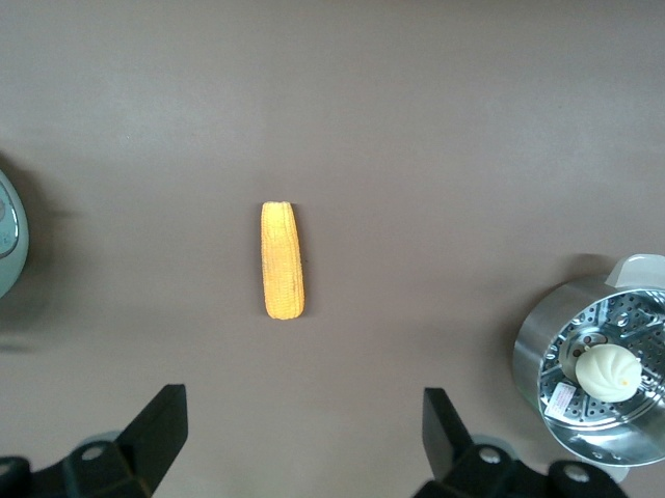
| the spot at pixel (207, 59) depth estimate (cm) | 51 |
| the perforated steel steamer pot seen at (540, 364) depth estimate (cm) | 49 |
| the white bun seen at (610, 371) depth estimate (cm) | 50 |
| the spot at pixel (645, 229) depth estimate (cm) | 54 |
| the spot at pixel (447, 372) depth estimate (cm) | 58 |
| the spot at pixel (125, 45) depth estimate (cm) | 51 |
| the perforated steel steamer pot seen at (540, 364) to the white bun seen at (610, 371) straight line (cm) | 10 |
| d(the spot at pixel (447, 372), the spot at pixel (405, 159)) (cm) | 31 |
